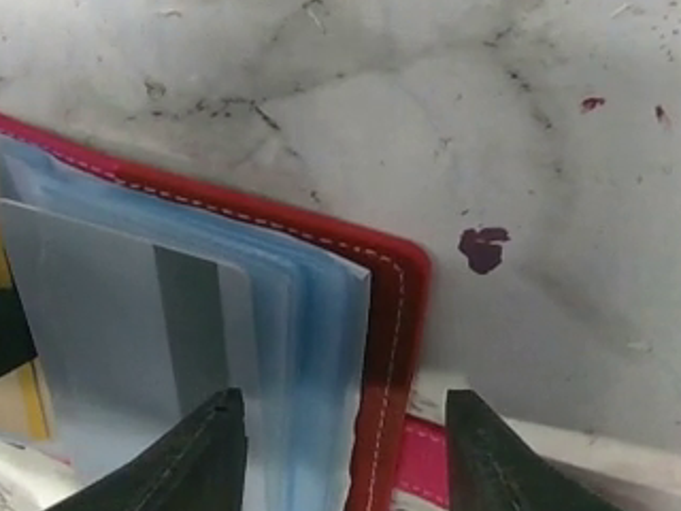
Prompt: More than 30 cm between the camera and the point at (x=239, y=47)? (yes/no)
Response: no

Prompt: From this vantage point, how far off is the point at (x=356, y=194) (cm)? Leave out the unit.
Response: 14

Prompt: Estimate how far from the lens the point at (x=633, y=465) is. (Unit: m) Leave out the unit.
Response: 0.14

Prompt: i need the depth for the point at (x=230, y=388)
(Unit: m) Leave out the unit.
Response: 0.16

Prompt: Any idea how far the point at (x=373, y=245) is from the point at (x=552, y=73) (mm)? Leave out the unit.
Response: 43

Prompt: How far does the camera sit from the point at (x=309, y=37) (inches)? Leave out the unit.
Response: 5

